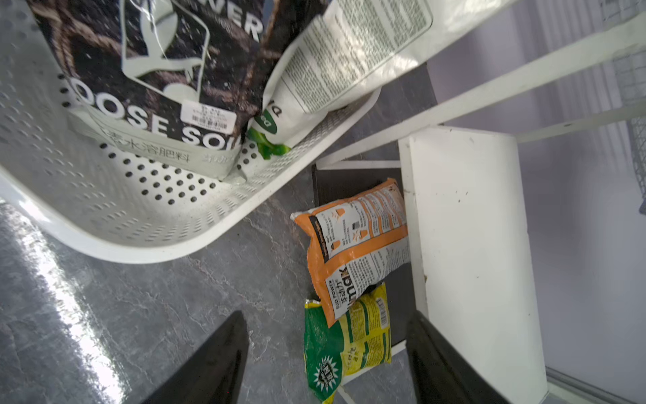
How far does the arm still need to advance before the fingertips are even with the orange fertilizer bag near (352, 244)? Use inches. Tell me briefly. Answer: Around 6.6 inches forward.
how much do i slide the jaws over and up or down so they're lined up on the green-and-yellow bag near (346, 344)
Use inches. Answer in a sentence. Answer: The offset is 1.0 inches to the right and 7.5 inches down.
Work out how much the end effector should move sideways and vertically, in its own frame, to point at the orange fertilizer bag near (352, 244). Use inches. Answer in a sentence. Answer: The alignment correction needed for the orange fertilizer bag near (352, 244) in the gripper's frame is 1.3 inches to the right and 3.6 inches down.
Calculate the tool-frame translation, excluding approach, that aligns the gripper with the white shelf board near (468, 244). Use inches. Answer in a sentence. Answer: Aligning the claw with the white shelf board near (468, 244) in the end effector's frame takes 5.2 inches to the right and 1.7 inches down.
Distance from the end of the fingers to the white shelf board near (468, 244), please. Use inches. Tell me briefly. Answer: About 6.9 inches from the white shelf board near (468, 244).
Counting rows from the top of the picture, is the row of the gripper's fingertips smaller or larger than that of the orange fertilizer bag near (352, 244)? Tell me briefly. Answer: The row number is larger for the gripper's fingertips.
